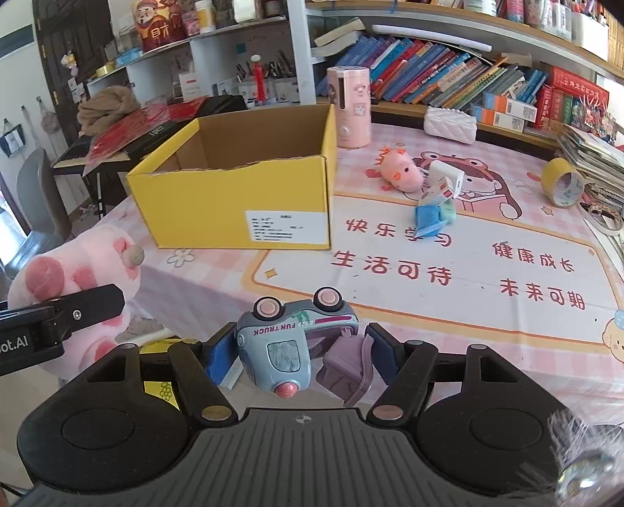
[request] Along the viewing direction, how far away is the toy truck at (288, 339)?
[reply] 111 millimeters
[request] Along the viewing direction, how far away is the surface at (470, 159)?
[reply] 505 millimeters
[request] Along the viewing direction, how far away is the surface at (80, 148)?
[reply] 900 millimeters
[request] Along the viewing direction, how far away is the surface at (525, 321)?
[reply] 232 millimeters
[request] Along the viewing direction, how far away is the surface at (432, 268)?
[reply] 303 millimeters
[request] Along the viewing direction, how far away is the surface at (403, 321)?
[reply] 259 millimeters
